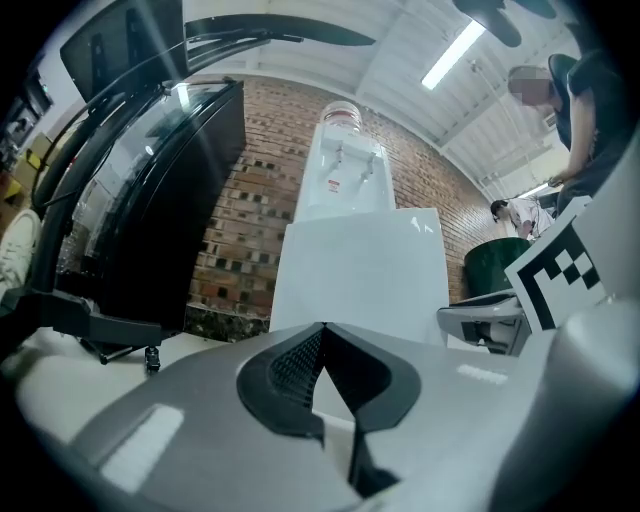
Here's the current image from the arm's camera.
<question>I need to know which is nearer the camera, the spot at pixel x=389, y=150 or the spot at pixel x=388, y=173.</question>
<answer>The spot at pixel x=388, y=173.</answer>
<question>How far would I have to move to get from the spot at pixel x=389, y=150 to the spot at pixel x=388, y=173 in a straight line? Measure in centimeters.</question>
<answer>~109.1 cm.</answer>
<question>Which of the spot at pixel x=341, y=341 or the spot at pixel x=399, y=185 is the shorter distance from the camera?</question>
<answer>The spot at pixel x=341, y=341.</answer>
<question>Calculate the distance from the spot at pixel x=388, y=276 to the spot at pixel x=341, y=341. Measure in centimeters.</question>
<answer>~13.8 cm.</answer>
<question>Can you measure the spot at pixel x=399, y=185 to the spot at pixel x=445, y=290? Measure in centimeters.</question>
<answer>~118.8 cm.</answer>
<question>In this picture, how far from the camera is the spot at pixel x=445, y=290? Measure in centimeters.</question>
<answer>~18.3 cm.</answer>
